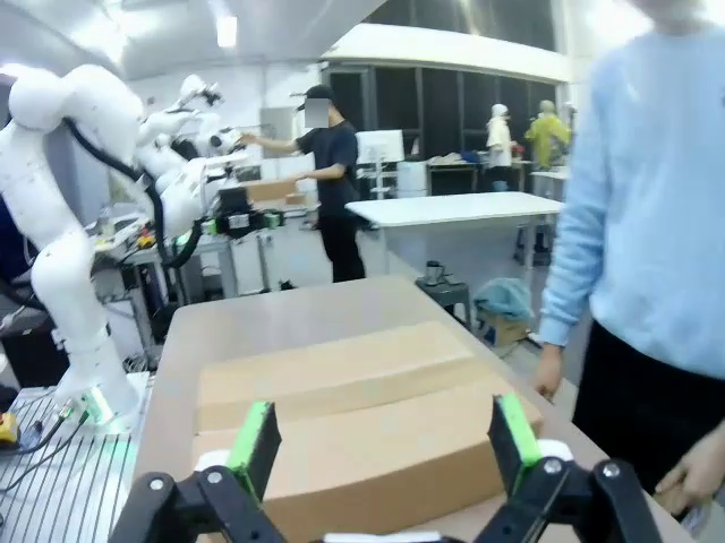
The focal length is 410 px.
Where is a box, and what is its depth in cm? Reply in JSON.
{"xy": [502, 333], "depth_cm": 230.3}
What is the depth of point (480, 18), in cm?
463.1
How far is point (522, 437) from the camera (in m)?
0.108
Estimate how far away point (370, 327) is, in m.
0.808
